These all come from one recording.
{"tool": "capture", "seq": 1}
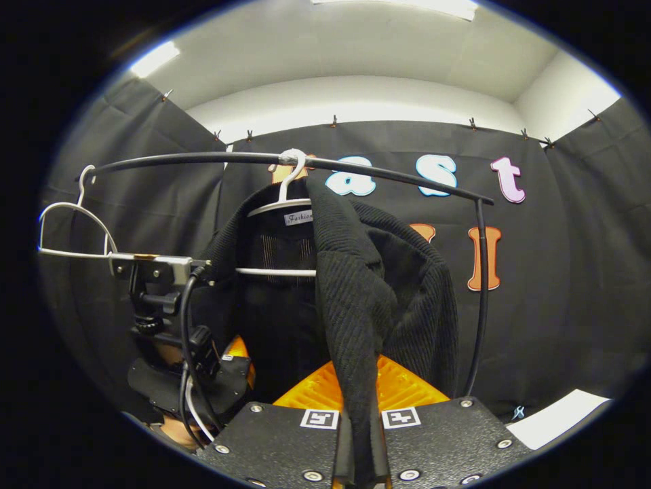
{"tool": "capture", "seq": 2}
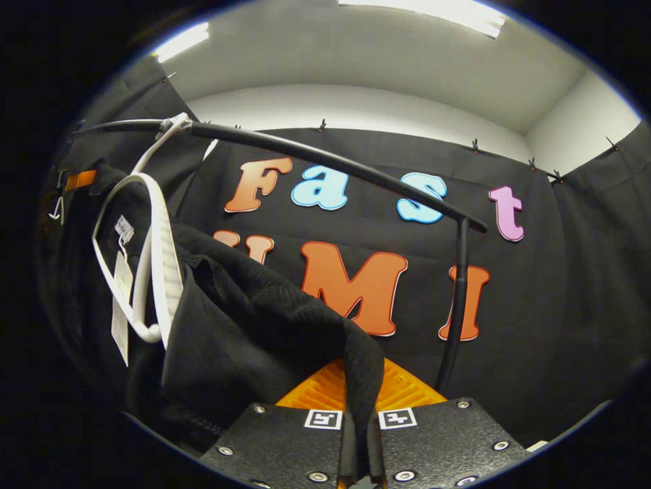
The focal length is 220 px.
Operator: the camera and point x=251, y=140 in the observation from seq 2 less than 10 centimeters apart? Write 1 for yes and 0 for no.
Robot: 0
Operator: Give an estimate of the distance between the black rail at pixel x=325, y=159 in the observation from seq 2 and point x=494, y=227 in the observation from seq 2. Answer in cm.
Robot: About 74.9 centimeters, straight-line.
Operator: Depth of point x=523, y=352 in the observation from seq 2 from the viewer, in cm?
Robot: 46.8 centimeters, roughly.
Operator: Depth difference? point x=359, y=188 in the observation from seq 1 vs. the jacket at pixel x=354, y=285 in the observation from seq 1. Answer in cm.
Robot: 81.1 centimeters, approximately.
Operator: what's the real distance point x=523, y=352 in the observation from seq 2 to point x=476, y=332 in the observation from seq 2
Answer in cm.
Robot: Close to 27.8 centimeters.
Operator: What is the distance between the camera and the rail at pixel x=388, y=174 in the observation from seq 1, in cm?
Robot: Approximately 33.3 centimeters.
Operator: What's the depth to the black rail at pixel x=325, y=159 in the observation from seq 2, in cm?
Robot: Depth: 20.9 centimeters.
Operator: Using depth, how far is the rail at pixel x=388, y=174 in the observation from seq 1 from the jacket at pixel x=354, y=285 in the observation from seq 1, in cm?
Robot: About 27.3 centimeters.
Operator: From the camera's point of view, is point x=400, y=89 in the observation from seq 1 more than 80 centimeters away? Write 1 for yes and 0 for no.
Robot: 1
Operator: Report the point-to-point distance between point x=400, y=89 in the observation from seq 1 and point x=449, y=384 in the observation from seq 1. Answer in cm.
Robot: Close to 179.2 centimeters.
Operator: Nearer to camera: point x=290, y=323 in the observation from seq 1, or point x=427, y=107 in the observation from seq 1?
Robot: Looks like point x=290, y=323 in the observation from seq 1.
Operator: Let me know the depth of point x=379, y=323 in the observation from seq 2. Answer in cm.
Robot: Roughly 66.7 centimeters.
